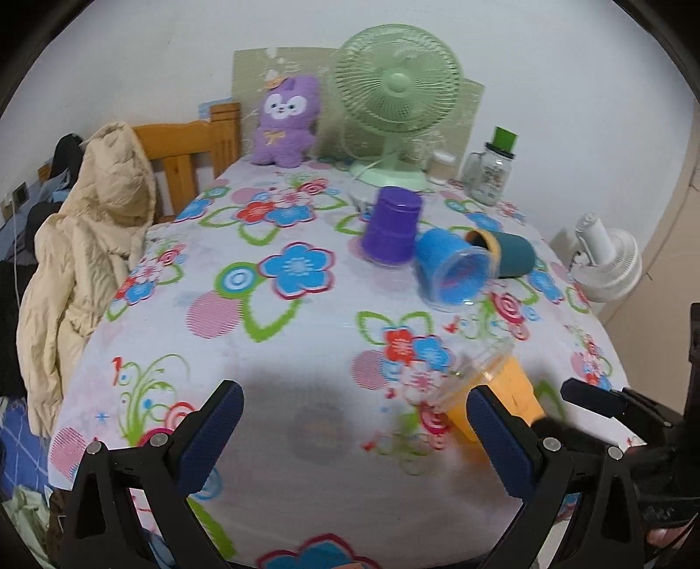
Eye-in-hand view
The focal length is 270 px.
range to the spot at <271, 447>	162 millimetres
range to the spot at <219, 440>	81 millimetres
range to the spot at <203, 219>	340 millimetres
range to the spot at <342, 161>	574 millimetres
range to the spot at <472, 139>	538 millimetres
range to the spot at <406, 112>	349 millimetres
